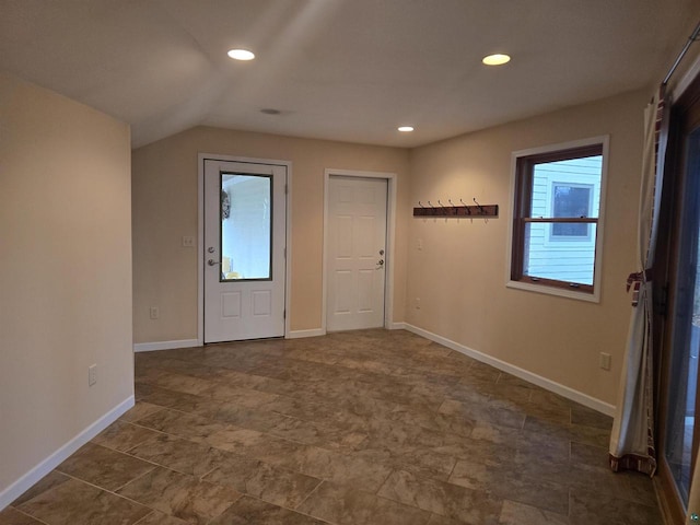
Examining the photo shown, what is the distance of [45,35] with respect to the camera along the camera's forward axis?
1.91m

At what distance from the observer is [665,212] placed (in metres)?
2.59

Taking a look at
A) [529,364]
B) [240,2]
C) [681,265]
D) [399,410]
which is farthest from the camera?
[529,364]

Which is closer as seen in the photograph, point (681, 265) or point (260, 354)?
point (681, 265)

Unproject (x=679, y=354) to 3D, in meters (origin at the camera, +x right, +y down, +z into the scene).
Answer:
(1.75, 0.49, 2.42)

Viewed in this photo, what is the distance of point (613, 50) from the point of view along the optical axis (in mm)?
2492

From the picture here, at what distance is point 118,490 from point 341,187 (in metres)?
4.03

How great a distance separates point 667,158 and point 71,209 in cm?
342

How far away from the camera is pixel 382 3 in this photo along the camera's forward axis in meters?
2.01

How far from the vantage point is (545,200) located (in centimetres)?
406

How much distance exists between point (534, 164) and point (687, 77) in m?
1.98

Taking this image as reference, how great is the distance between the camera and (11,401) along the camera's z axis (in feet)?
7.31

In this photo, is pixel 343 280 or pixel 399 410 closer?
pixel 399 410

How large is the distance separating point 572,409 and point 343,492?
6.74ft

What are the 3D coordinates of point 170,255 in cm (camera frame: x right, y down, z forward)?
(-187, -7, 475)

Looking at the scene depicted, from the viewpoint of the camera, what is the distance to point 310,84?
10.7 feet

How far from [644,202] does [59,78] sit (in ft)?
10.4

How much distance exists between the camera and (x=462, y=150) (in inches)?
193

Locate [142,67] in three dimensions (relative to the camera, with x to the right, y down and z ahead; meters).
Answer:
(-1.14, -1.08, 2.52)

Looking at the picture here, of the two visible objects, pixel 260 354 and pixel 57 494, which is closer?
pixel 57 494

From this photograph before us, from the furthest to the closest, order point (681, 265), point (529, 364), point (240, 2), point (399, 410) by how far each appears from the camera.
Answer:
point (529, 364) → point (399, 410) → point (681, 265) → point (240, 2)

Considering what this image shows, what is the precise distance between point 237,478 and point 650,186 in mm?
2762

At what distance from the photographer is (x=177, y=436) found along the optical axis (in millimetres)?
2941
